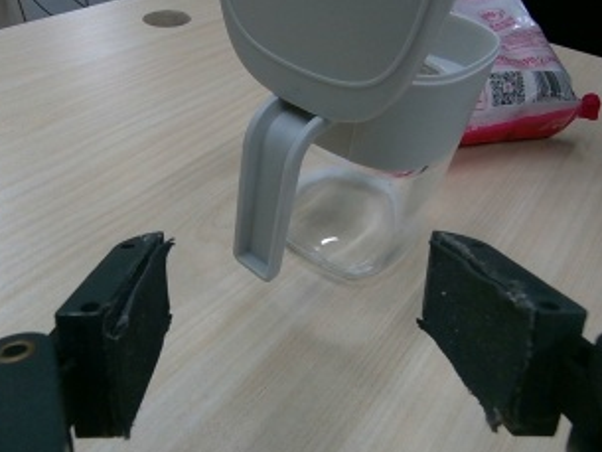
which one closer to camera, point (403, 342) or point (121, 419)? Checking point (403, 342) against point (121, 419), the one with less depth is point (121, 419).
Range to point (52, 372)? Relative to the camera, point (52, 372) sits at a depth of 5.8 cm.
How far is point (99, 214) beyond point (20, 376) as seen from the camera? The range offset of point (99, 214) beyond point (20, 376) is 16.7 cm.
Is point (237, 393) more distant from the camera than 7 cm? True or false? True
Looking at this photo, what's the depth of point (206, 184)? Point (206, 184) lies at roughly 25.0 cm from the camera.
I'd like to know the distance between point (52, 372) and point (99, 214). Between point (52, 372) and point (99, 214), the distance is 18.4 cm.
